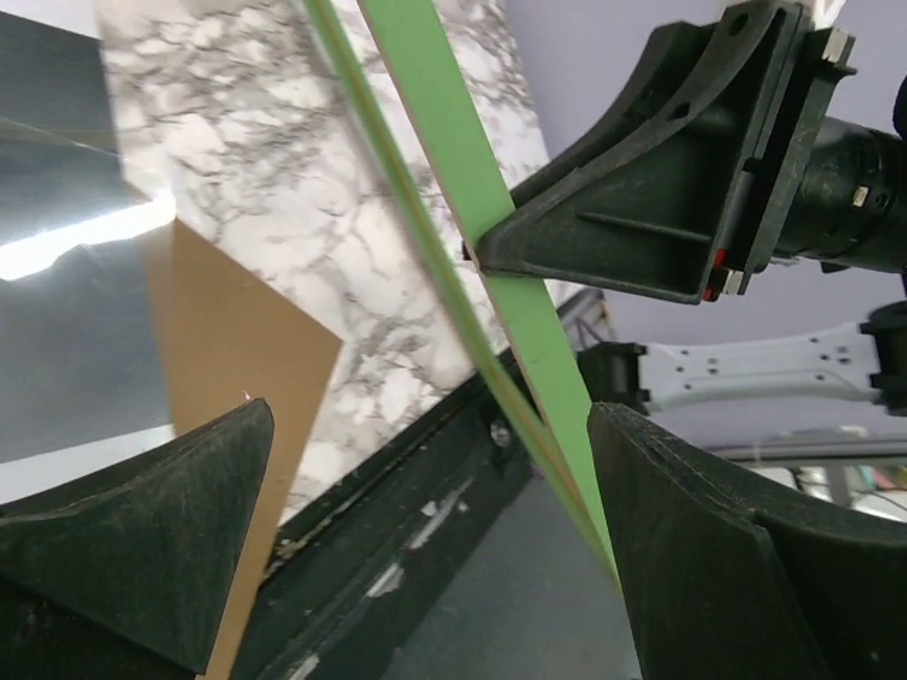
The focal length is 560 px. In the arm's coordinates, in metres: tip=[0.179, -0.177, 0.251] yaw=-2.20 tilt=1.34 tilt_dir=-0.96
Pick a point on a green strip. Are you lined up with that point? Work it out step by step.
Green strip: pixel (407, 29)
Spot straight below the gripper: (80, 461)
Gap right in the image ≈ -0.013 m (as if seen from straight overhead; perspective puts the point's pixel right of the landing spot)
Gap up in the image ≈ 0.124 m
Image right, in the arm's axes = (cos(yaw), sin(yaw)) = (cos(-2.20), sin(-2.20)) = (-0.589, -0.808)
Image up, in the arm's axes = (-sin(yaw), cos(yaw)) = (0.808, -0.589)
Move = gap right × image right + gap up × image up = -0.013 × (-0.589, -0.808) + 0.124 × (0.808, -0.589) = (0.108, -0.063) m
Target = tip + move = (0.179, -0.177) + (0.108, -0.063) = (0.287, -0.240) m
Length of the move = √(0.108² + (-0.063)²) = 0.125 m
Lined up (within 0.02 m)? 0.125 ≥ 0.02, so no
